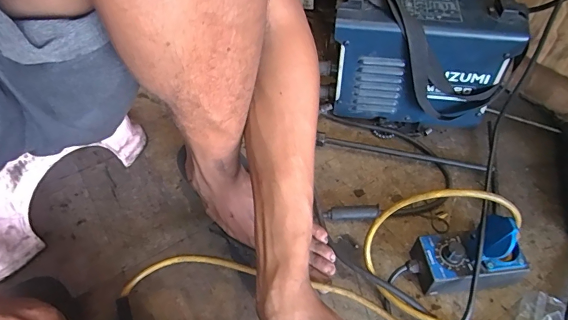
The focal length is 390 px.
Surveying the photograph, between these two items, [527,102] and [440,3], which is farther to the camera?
[527,102]

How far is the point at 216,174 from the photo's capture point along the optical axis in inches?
16.04

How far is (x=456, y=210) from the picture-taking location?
54.3 centimetres

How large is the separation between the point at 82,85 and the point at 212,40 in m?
0.144

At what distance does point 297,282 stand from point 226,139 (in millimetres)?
137

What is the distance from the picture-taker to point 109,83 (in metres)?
0.326

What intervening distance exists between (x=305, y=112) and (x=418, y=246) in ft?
0.795

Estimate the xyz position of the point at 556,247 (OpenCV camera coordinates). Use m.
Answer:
(0.366, 0.117, 0.504)

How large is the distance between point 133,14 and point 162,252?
0.378 m

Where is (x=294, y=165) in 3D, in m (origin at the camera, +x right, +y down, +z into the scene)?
(0.010, 0.005, 0.332)

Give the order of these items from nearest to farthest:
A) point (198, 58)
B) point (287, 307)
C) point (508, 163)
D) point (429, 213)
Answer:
point (198, 58)
point (287, 307)
point (429, 213)
point (508, 163)

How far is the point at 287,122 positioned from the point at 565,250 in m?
0.433

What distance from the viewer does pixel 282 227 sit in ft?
1.054

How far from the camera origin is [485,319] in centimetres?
44.5

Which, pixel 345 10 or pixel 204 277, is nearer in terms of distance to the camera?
pixel 204 277

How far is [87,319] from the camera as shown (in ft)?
1.491

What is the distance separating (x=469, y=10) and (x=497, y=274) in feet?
1.206

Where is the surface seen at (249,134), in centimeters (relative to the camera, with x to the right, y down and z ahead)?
(-3.1, -2.2, 35.2)

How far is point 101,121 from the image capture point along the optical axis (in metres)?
0.397

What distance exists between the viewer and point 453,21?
1.771ft

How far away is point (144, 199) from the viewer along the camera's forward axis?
56.5cm

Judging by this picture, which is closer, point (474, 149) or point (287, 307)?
point (287, 307)

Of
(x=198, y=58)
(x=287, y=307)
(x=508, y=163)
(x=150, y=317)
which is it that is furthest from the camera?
(x=508, y=163)
